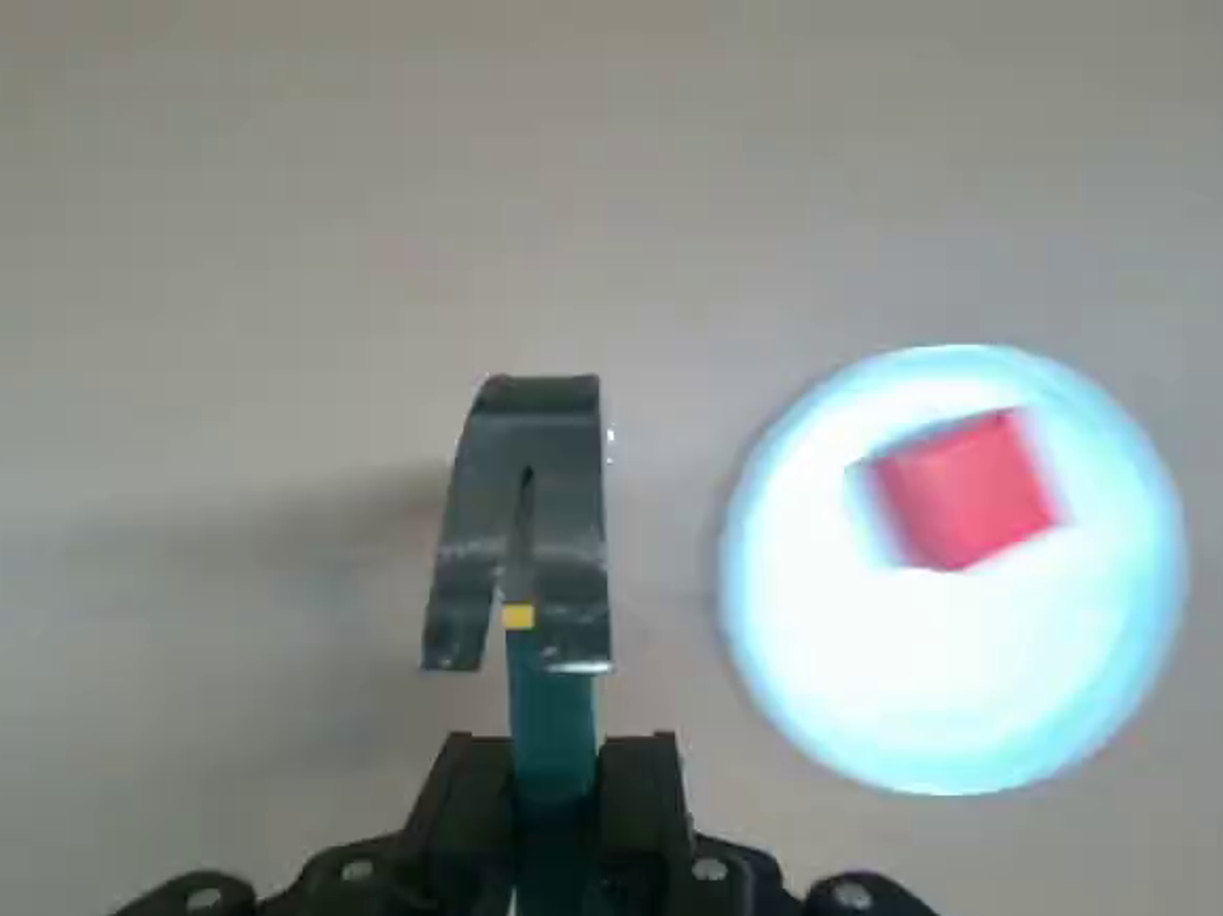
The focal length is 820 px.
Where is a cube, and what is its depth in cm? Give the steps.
Pixel: (961, 487)
Edges: (889, 524), (1040, 464)
Size in the image = sqrt((1040 - 889)**2 + (524 - 464)**2) = 162 px
True size ~ 6.0 cm
Distance from the camera = focal length * true size / size in the image = 820 * 6.0 / 162 = 30.4 cm
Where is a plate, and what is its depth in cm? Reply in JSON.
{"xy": [927, 688], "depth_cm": 34.4}
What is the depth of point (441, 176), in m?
0.33
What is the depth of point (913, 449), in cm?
30.9
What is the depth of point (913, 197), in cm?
34.2
